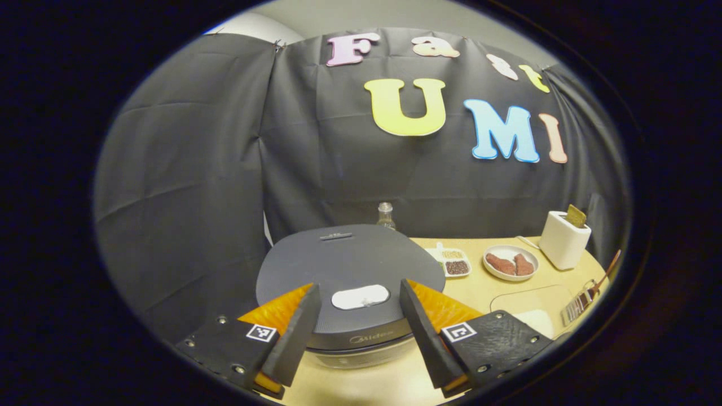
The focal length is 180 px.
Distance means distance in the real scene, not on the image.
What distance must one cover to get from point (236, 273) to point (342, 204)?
0.636m

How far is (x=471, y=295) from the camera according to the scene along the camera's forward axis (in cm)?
32.1

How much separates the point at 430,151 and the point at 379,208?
1.183 feet

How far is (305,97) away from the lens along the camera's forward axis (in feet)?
2.302

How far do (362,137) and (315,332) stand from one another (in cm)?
72.7

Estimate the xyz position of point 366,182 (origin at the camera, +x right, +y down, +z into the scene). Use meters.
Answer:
(0.022, -0.101, 0.739)

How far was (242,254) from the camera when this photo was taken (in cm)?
68.9

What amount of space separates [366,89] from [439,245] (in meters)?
0.779

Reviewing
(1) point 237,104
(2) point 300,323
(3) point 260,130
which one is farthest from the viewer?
(3) point 260,130

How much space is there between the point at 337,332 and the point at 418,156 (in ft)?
2.283

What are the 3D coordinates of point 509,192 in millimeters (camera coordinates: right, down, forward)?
(647, -59, 592)

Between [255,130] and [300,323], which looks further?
[255,130]

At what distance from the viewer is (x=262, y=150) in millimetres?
793

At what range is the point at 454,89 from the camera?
22.14 inches

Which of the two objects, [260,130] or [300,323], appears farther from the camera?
[260,130]

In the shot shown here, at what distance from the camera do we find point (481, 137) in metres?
0.579

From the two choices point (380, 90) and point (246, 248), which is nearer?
point (380, 90)

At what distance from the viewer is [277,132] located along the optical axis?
29.73 inches

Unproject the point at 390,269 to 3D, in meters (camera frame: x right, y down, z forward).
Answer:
(0.034, 0.085, 0.194)

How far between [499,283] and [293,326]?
50.6cm

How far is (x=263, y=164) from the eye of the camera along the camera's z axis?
2.653ft

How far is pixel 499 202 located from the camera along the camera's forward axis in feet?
2.016

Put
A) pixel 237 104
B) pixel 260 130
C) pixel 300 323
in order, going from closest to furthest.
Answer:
pixel 300 323 < pixel 237 104 < pixel 260 130
